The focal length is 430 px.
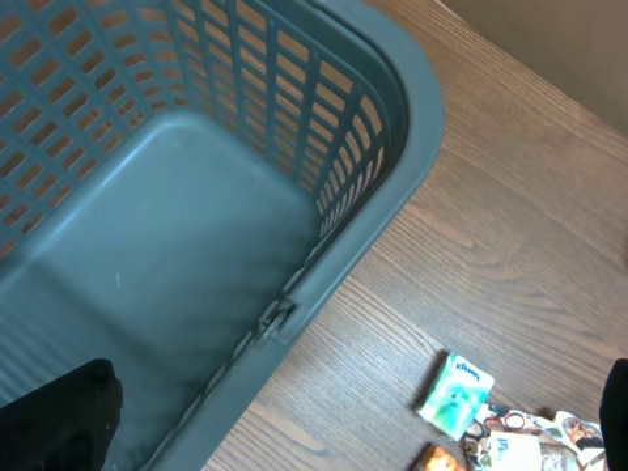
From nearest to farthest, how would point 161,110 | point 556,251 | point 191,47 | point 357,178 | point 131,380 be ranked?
point 357,178, point 191,47, point 131,380, point 161,110, point 556,251

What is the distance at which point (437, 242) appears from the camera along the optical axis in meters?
0.50

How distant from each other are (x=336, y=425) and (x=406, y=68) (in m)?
0.37

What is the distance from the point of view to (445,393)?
43.8 centimetres

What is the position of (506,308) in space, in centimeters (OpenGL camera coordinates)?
(22.6, -8.5, -48.4)

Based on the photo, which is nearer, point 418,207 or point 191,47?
point 191,47

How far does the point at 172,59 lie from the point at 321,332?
311 mm

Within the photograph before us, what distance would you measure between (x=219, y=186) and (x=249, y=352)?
0.31 m

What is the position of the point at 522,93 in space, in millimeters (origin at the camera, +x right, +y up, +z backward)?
(278, 189, -550)

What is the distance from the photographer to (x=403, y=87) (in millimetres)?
220

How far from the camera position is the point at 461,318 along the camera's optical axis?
47.8cm

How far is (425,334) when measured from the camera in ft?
1.55

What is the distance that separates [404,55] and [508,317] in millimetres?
366

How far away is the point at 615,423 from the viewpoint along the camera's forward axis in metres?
0.09

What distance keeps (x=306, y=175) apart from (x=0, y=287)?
0.32 meters

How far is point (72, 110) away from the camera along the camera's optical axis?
0.39m

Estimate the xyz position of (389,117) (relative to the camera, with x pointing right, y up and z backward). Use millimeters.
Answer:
(43, 68, -242)

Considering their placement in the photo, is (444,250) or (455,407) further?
(444,250)

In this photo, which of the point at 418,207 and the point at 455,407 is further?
the point at 418,207

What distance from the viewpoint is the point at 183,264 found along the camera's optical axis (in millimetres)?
449

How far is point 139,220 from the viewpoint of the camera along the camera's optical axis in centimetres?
45.6

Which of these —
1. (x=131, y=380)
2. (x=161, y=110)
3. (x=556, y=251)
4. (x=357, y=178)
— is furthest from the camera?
(x=556, y=251)

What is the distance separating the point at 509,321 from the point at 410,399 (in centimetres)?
14.8
